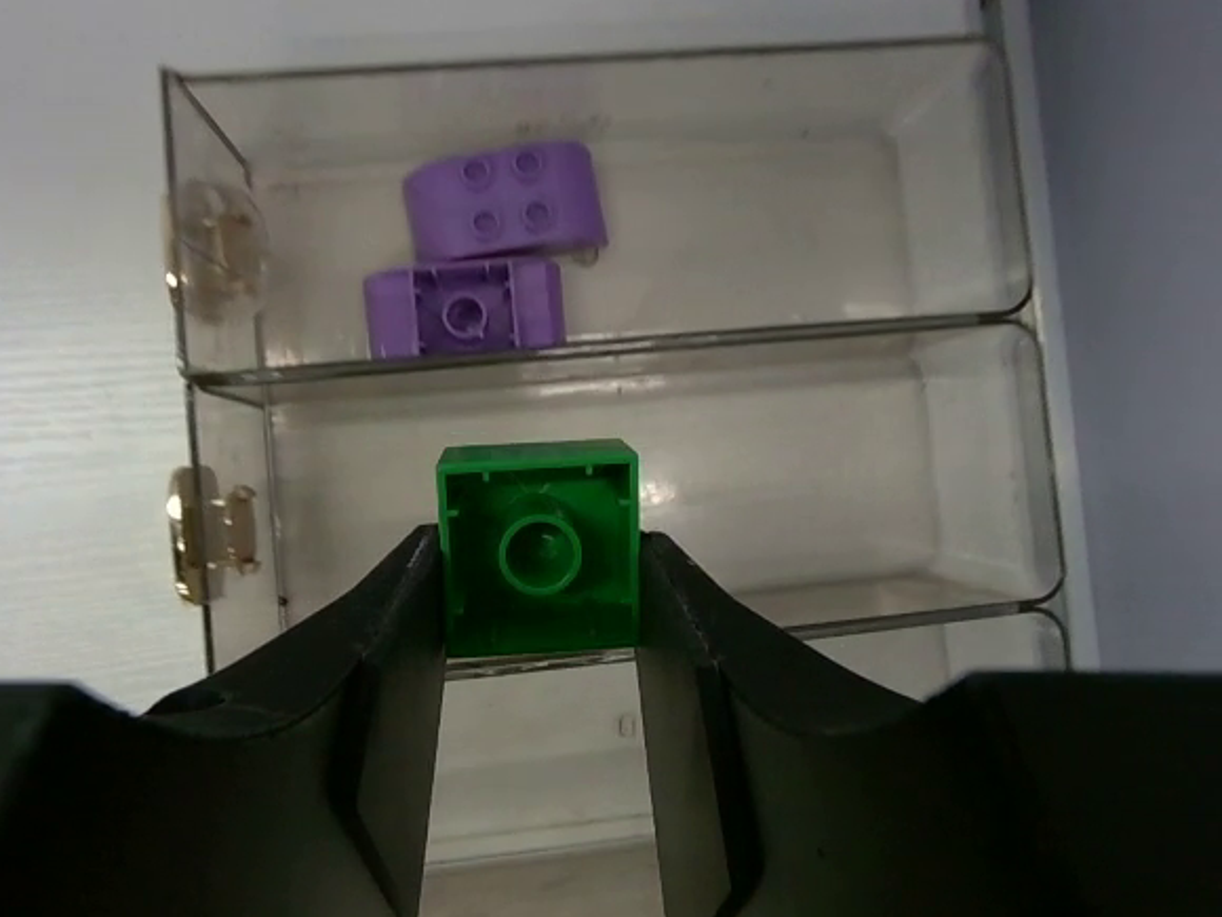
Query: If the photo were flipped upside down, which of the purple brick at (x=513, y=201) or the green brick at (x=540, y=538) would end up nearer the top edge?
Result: the green brick
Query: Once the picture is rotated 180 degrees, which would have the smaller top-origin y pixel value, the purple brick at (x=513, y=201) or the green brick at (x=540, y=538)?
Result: the green brick
